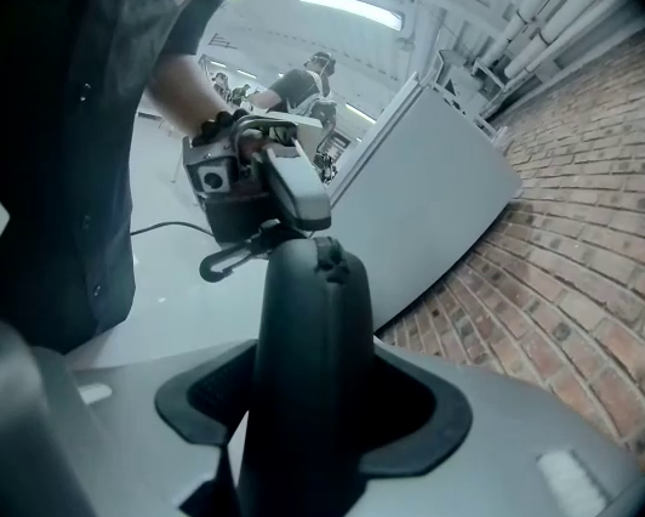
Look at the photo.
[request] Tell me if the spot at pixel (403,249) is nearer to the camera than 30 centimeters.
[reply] no
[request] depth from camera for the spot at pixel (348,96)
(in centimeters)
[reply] about 316.1 centimeters
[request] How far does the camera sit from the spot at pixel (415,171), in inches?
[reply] about 21.9 inches
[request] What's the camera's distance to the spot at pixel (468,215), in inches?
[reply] about 21.6 inches
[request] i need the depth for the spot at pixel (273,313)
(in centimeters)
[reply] about 8.7 centimeters
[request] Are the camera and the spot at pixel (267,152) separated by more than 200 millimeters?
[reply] no
